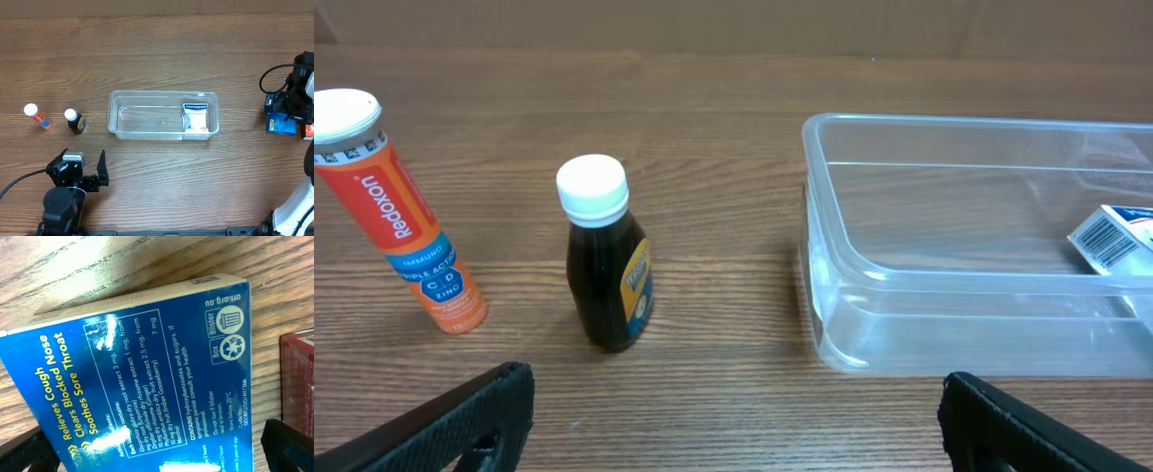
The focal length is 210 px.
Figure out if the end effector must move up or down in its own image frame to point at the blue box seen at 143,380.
Up.
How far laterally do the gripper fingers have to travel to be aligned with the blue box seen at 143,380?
0.2 inches left.
